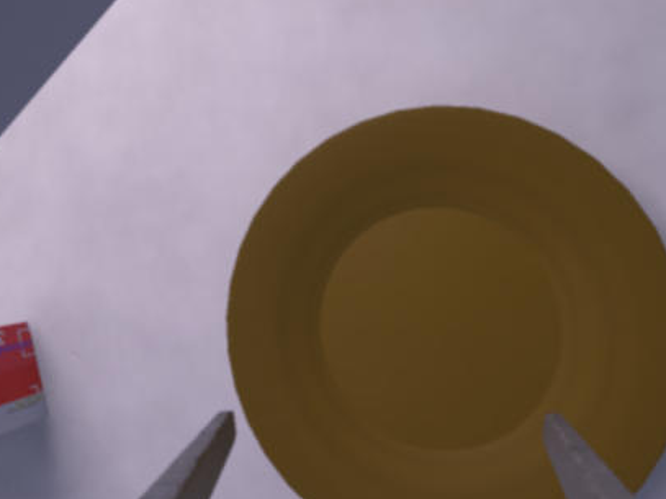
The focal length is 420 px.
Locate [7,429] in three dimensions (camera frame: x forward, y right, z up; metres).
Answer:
(0.271, -0.181, -0.102)

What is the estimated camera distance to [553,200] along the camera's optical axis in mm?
166

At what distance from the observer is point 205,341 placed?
0.248 m

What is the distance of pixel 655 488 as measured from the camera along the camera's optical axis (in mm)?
164

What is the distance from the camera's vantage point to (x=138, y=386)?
0.266 metres

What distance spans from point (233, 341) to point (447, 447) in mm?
116

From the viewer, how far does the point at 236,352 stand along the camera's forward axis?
21.9 cm

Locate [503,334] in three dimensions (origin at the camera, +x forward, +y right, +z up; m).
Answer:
(0.183, 0.078, -0.039)

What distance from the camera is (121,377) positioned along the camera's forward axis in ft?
0.888

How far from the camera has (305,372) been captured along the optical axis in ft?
0.711

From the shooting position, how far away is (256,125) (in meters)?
0.234
